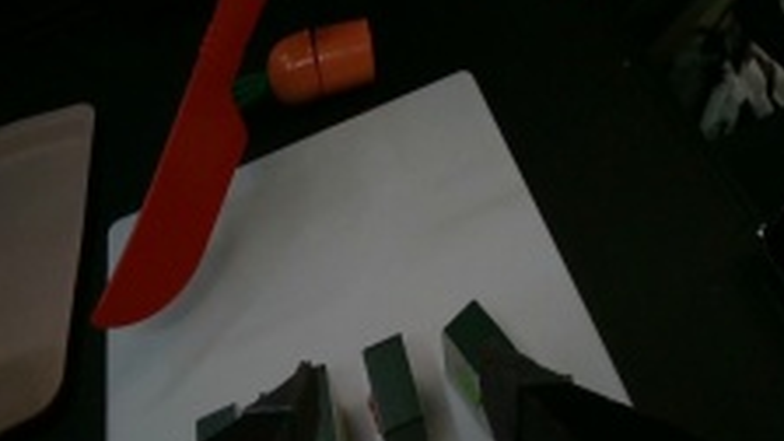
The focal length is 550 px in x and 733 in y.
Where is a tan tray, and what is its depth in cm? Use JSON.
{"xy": [12, 197], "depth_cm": 41.2}
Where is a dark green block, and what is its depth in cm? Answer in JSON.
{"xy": [393, 393], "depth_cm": 25.7}
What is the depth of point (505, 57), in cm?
39.8
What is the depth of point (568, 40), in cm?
39.6
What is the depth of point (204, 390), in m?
0.32
